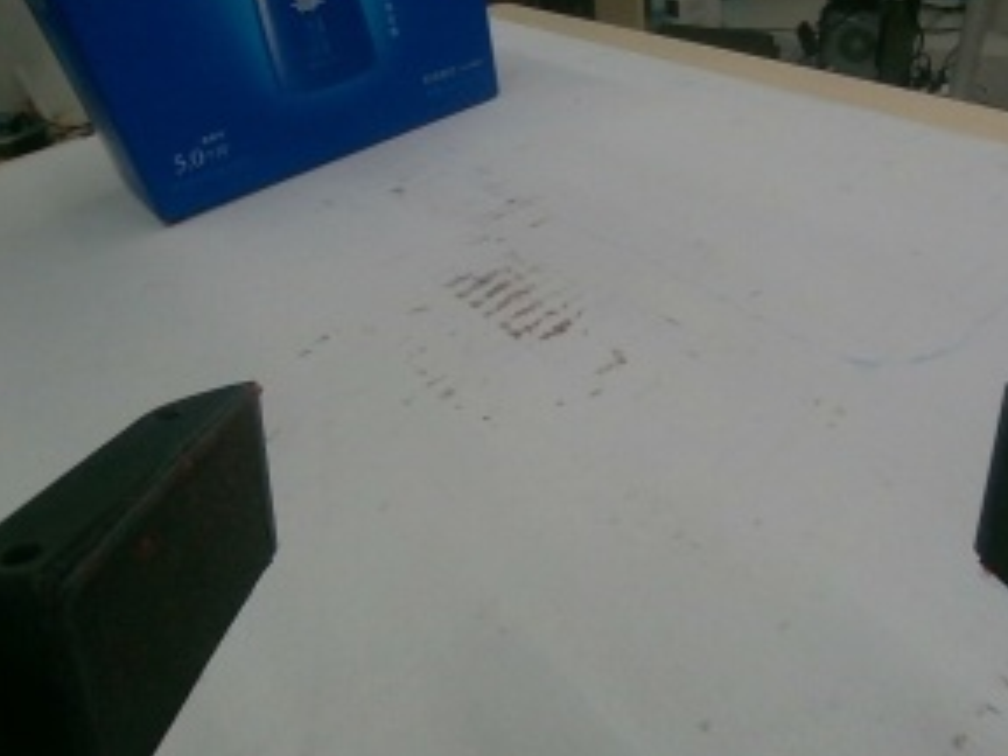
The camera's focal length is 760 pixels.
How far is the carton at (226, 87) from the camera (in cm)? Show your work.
Actual span ≈ 29.0 cm
Edge pixels: (75, 87), (498, 87)
Apparent span = 498 − 75 = 423 px
Distance = focal length × actual span / apparent span = 760 × 29.0 / 423 = 52.1 cm
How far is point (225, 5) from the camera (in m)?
0.46
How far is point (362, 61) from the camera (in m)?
0.53
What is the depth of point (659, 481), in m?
0.28
